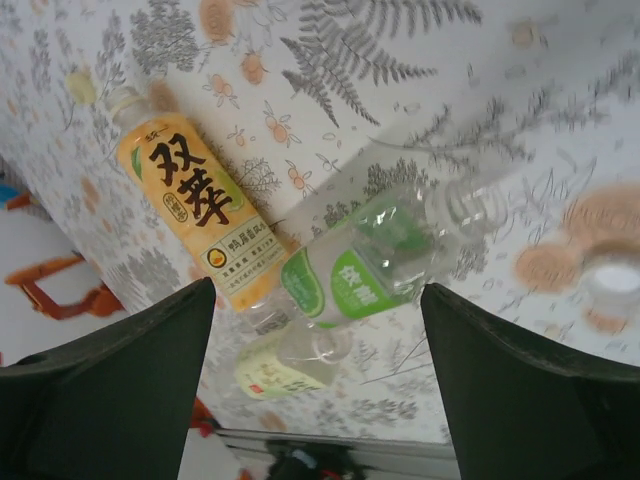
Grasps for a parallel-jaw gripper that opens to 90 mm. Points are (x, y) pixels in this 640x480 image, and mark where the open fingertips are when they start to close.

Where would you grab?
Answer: [[320, 203], [405, 310]]

